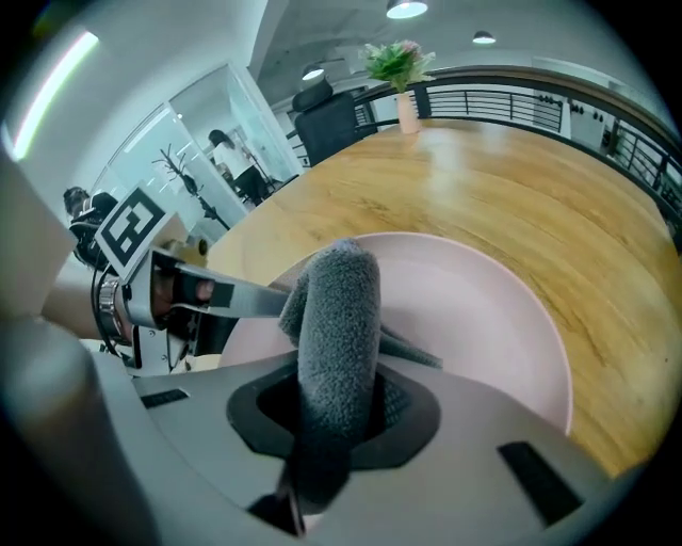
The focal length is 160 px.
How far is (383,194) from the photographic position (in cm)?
23.1

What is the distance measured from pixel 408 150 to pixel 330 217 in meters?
0.271

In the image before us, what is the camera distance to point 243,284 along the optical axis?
4.58 inches

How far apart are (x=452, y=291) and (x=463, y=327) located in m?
0.027

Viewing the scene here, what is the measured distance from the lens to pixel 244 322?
5.31 inches

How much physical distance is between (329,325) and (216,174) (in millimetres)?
2713

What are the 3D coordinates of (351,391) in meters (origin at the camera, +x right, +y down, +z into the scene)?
(0.004, 0.049, 0.055)

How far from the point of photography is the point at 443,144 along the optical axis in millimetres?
280

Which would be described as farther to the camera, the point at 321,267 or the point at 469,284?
the point at 469,284

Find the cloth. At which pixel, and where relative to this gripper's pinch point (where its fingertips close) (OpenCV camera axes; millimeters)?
(338, 319), offset (6, -33, -43)

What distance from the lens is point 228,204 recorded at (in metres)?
1.987

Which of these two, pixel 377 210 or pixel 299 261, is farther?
pixel 377 210

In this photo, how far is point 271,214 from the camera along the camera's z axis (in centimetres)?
36.6

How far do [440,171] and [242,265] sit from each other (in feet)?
1.285

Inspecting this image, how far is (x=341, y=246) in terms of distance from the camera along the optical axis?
0.259 feet

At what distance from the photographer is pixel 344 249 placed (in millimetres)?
77

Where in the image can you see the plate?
[491,319]

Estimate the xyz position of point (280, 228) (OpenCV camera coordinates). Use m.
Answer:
(-0.116, -0.078, 0.294)

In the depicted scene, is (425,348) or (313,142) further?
(313,142)
